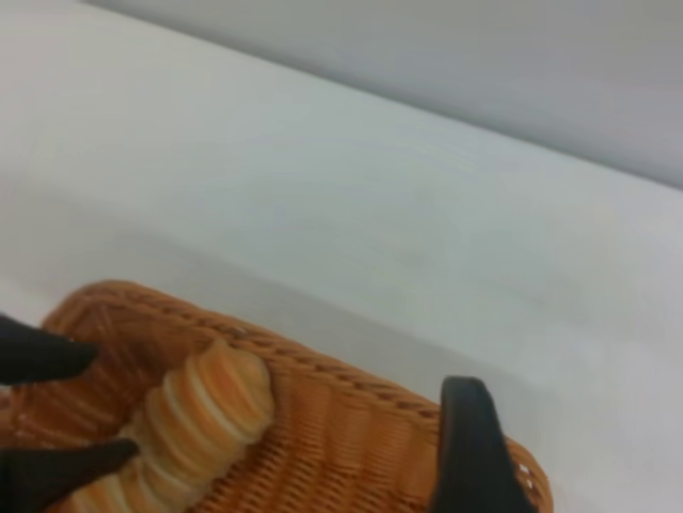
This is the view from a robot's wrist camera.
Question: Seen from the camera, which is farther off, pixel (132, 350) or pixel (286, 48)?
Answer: Pixel (286, 48)

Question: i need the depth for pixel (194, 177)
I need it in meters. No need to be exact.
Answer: Approx. 0.54 m

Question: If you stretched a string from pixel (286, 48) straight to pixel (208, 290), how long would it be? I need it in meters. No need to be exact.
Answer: Approx. 0.25 m

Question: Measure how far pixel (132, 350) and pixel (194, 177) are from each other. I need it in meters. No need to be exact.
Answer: Approx. 0.18 m

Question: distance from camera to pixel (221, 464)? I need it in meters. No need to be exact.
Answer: Approx. 0.36 m

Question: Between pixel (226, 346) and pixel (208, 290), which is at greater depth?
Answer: Pixel (208, 290)

